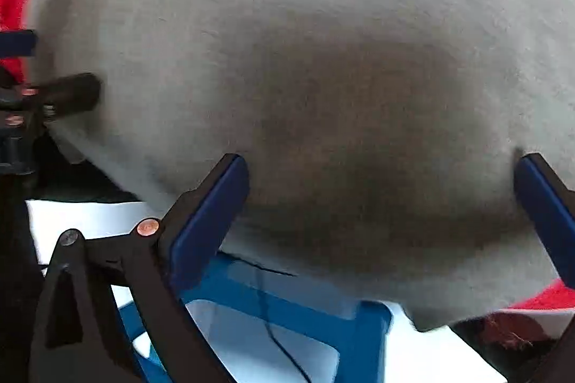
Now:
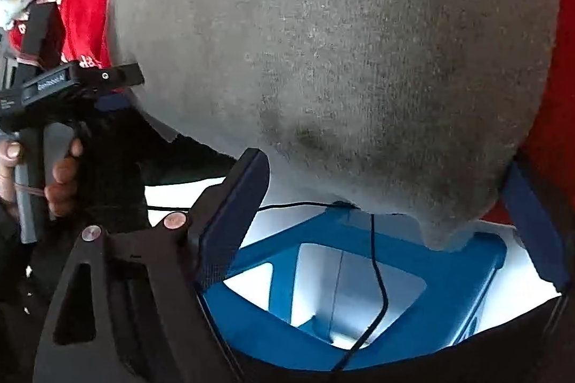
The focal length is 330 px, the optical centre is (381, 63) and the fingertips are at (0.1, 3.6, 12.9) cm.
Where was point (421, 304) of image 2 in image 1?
[343, 374]
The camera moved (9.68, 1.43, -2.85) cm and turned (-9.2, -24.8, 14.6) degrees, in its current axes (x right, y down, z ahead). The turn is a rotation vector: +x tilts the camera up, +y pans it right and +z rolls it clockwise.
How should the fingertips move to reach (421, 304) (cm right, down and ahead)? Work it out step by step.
Same point in image 1: (343, 374)
Lens distortion: significant, but it mostly cancels in the depth
Without the rotation = (343, 374) rotated by (9.2, 24.8, -14.6) degrees = (557, 291)
Disparity in x = 557 - 421 = 136 px
Pixels from centre = 557 - 381 = 176 px
Depth = (focal length × move right - pixels from centre × move ahead) / disparity = (330 × 9.68 - 176 × (-2.85)) / 136 = (3194.4 - (-501.6)) / 136 = 3696 / 136 = 27.2 cm
Right of the camera ≈ 4.1 cm
Down from the camera ≈ 24.8 cm
From the fingertips = (right, down, depth) - fingertips = (4.1, 24.8, 27.2) - (0.1, 3.6, 12.9) = (4.0, 21.2, 14.3) cm
Is that point where the fingertips would close? no
